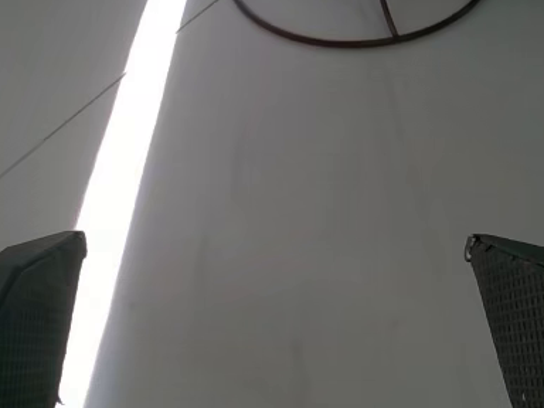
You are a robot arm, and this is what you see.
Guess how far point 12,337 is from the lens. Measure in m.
Roughly 0.068 meters

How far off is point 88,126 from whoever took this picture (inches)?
Roughly 11.7 inches

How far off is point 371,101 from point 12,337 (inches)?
Roughly 9.5 inches

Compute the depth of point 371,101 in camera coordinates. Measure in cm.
Roughly 28.5 centimeters

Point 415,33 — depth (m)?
Roughly 0.308 meters

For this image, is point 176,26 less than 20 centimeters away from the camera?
No

